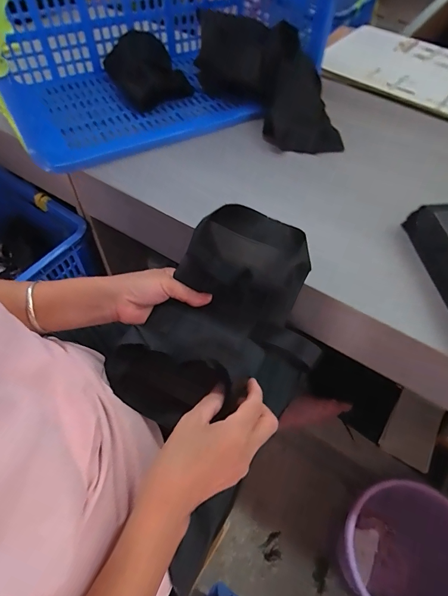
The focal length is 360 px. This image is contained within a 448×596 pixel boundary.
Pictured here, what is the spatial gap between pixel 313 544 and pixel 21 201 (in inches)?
45.67

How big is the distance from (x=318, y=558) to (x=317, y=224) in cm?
84.7

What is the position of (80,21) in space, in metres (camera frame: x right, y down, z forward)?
(-0.293, -0.568, 0.742)

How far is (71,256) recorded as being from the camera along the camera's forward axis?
0.780 meters

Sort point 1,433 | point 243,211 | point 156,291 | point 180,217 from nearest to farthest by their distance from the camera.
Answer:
1. point 1,433
2. point 156,291
3. point 243,211
4. point 180,217

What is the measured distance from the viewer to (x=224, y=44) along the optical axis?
2.355 feet

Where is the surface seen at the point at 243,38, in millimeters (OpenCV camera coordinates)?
(38, -516, 719)

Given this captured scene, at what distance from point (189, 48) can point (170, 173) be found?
1.365 ft

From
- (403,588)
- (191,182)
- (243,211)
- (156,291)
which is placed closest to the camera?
(156,291)

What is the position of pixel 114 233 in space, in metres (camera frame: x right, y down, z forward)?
(-0.227, -0.133, 0.748)

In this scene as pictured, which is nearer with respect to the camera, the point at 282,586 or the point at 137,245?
the point at 137,245

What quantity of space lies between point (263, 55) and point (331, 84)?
212mm

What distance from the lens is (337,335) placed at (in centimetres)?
56.1

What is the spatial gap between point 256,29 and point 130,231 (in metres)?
0.472

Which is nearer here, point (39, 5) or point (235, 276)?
point (235, 276)

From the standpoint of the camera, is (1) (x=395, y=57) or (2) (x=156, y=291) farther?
(1) (x=395, y=57)

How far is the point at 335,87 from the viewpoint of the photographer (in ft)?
2.817

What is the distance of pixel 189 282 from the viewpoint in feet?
1.507

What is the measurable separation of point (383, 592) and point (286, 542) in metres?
0.248

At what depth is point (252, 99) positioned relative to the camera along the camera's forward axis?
0.719 meters

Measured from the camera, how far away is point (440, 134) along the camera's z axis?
2.552 feet

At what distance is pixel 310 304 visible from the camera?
21.49 inches

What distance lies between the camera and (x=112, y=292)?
0.421 metres
